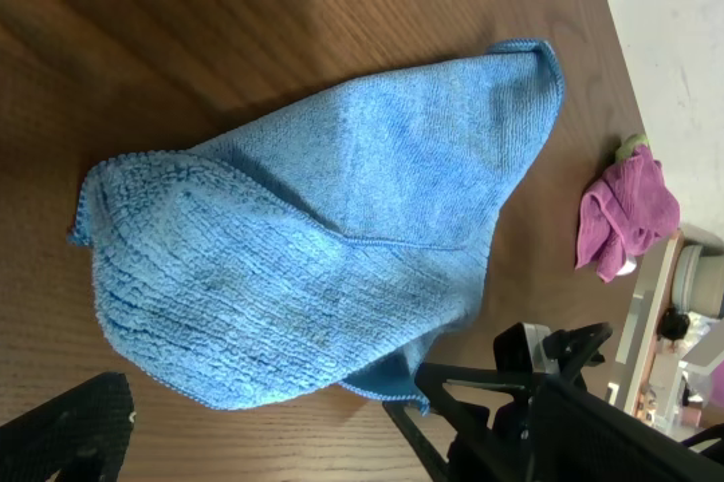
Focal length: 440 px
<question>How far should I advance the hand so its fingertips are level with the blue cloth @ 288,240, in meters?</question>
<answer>0.11 meters</answer>
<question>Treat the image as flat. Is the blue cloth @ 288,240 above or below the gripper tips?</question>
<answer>Above</answer>
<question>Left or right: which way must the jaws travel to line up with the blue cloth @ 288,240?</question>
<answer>Left</answer>
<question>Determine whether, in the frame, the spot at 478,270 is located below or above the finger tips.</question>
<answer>Above</answer>
